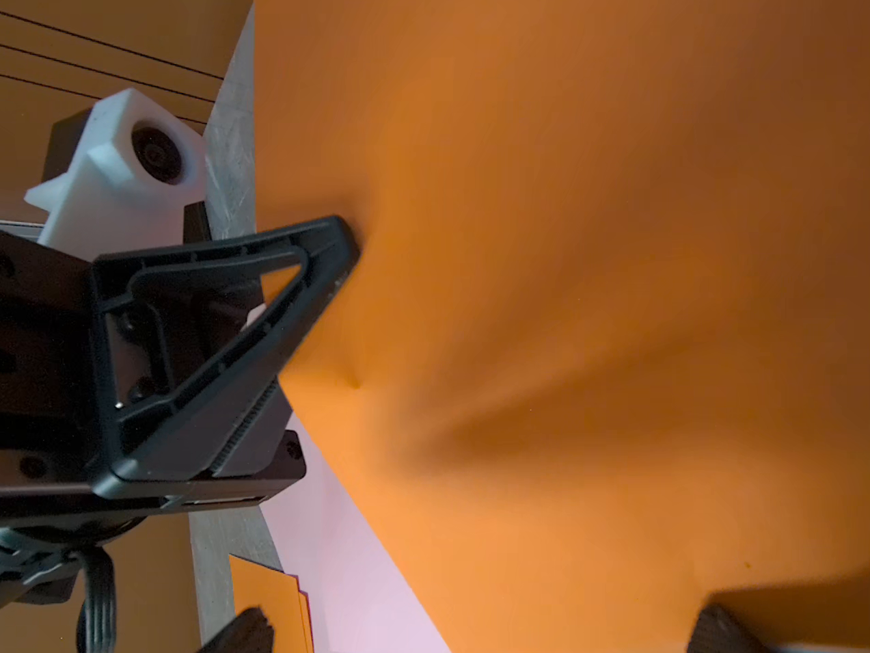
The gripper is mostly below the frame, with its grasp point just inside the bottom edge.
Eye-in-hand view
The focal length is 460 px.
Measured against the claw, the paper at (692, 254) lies right.
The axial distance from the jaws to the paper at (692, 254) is 3.3 cm.
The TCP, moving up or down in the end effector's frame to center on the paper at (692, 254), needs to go 6.5 cm up.
